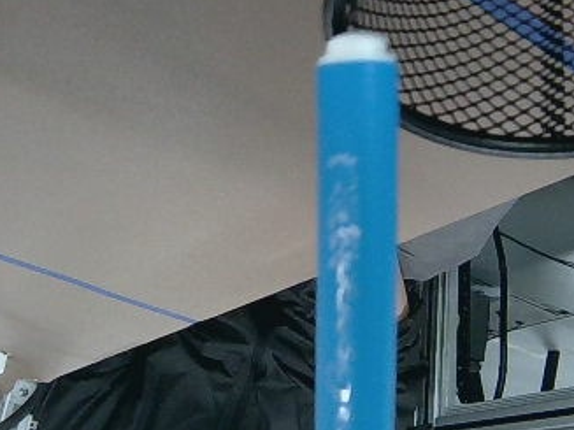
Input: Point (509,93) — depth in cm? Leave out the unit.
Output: 19.4
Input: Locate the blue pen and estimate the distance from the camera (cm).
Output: (353,327), 12.6 cm
